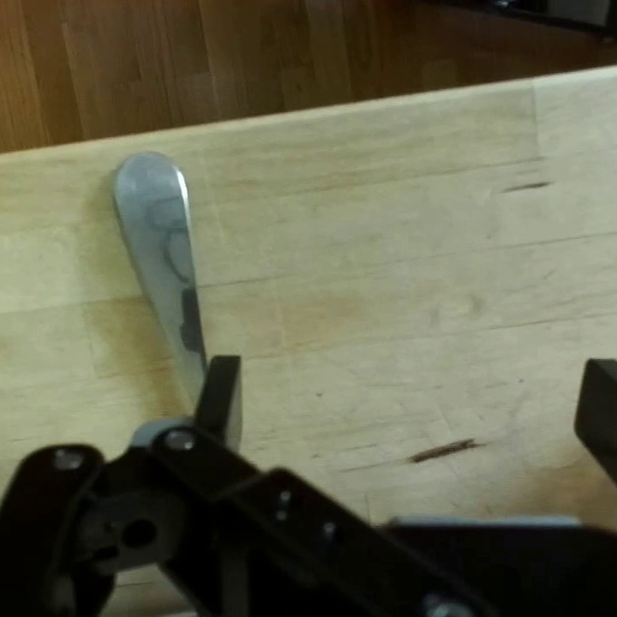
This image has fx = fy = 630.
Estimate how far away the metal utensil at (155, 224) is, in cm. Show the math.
Physical size ≈ 5.9 cm
Endpoints: (145, 152), (174, 358)
Size in pixels = √((174 − 145)² + (358 − 152)²) = 208 px
Distance = focal length × physical size / size in pixels = 630 × 5.9 / 208 = 17.9 cm
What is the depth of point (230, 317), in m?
0.186
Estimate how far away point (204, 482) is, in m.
0.102
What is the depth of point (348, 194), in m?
0.178
